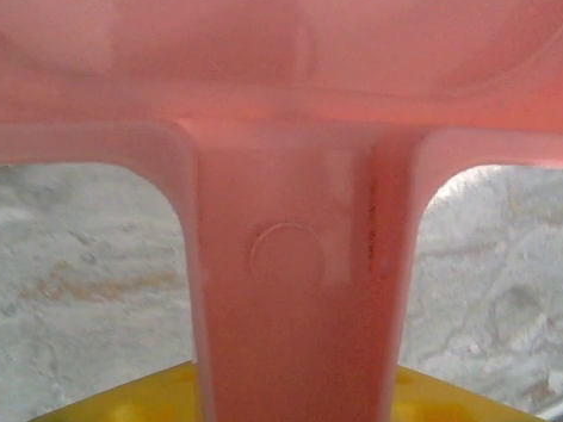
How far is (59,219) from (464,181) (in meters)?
0.185

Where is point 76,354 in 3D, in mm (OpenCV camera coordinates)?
(-101, 71, 230)

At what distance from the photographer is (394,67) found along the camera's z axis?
0.082 metres

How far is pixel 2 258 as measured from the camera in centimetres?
20.9

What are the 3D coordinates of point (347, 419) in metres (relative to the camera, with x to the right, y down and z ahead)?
(0.009, 0.027, 0.061)

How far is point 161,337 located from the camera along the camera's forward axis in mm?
231

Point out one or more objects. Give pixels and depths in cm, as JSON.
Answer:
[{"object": "pan", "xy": [288, 37], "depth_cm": 8.1}]

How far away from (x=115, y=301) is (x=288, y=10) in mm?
181

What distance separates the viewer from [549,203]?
0.228 meters

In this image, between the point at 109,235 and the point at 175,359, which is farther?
the point at 175,359

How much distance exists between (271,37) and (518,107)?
4.2cm

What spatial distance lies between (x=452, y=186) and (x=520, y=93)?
0.147m

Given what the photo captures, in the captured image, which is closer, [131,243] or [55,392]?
[131,243]

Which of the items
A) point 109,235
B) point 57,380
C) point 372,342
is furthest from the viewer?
point 57,380

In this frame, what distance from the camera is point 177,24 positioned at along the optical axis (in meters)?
0.079

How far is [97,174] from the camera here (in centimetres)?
20.0

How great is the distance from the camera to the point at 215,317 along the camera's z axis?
2.21 inches

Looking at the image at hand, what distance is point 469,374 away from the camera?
0.852 feet
